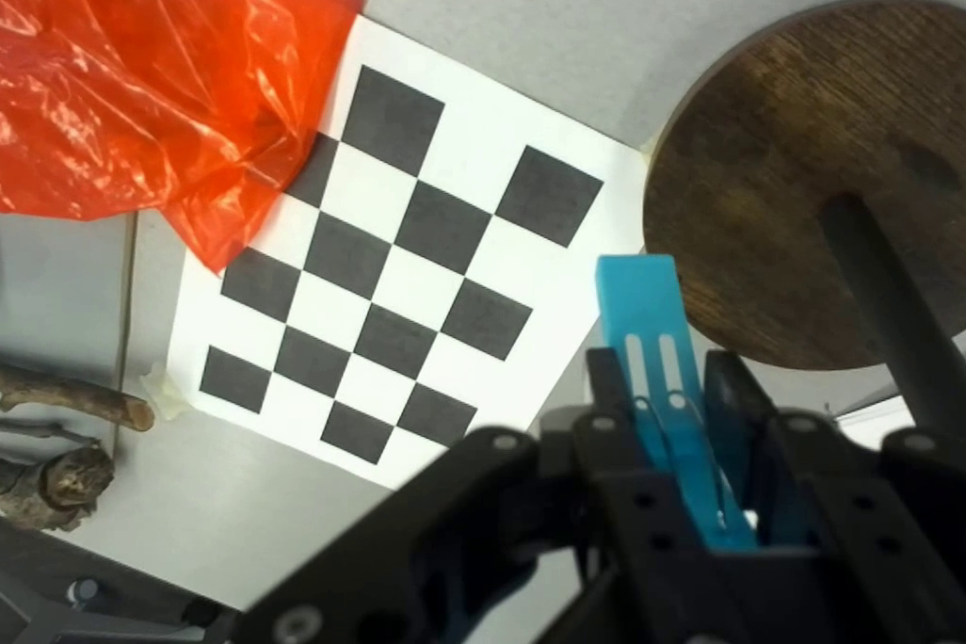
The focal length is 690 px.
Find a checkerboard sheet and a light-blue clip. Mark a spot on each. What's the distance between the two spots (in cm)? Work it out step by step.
Checkerboard sheet: pixel (454, 231), depth ≈ 34.5 cm
Light-blue clip: pixel (642, 296), depth ≈ 18.9 cm
Difference across the image ≈ 7.7 cm
Depth difference = 34.5 - 18.9 = 15.6 cm
Total distance = √(difference across the image² + depth difference²) = √(7.7² + 15.6²) = 17.4 cm
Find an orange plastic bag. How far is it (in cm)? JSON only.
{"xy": [115, 88], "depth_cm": 30.8}
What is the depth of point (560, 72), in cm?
29.5
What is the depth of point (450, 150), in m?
0.321
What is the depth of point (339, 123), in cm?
32.3
